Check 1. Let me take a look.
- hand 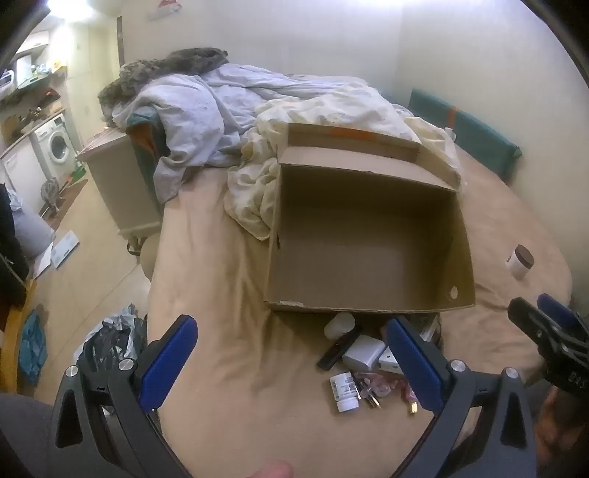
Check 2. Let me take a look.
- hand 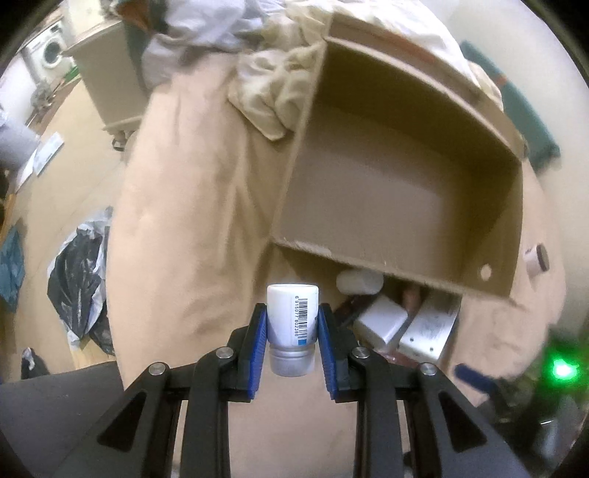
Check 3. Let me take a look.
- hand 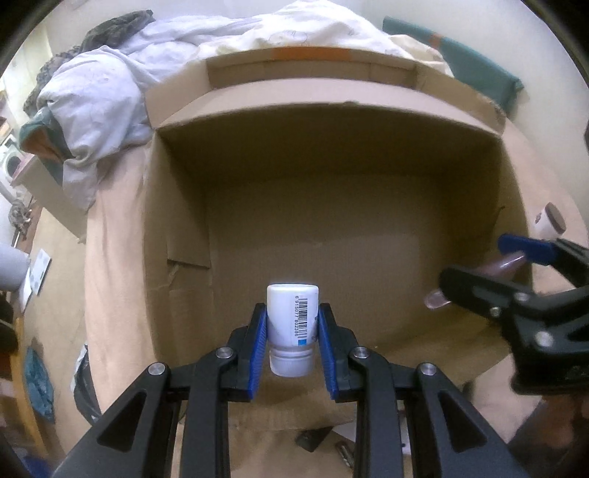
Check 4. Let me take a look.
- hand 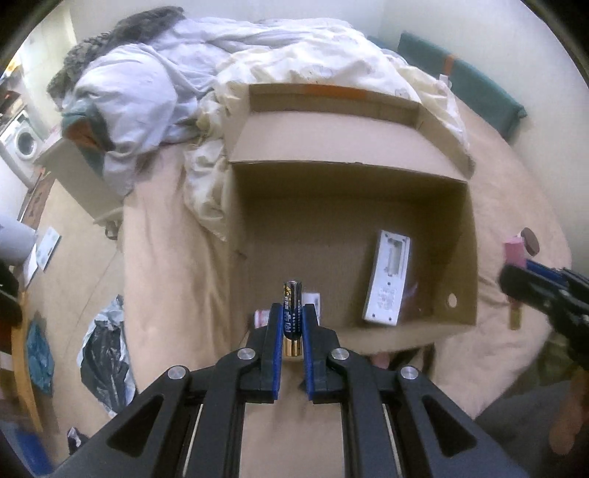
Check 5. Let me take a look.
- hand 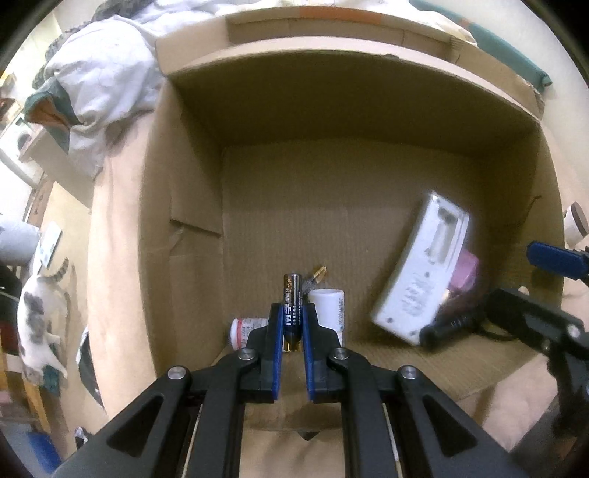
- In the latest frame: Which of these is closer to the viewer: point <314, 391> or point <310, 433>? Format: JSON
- {"value": "point <314, 391>"}
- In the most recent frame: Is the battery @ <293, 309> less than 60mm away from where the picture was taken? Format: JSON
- {"value": false}
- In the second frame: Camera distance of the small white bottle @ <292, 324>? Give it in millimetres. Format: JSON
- {"value_mm": 104}
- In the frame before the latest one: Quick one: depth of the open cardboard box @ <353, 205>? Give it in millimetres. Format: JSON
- {"value_mm": 305}
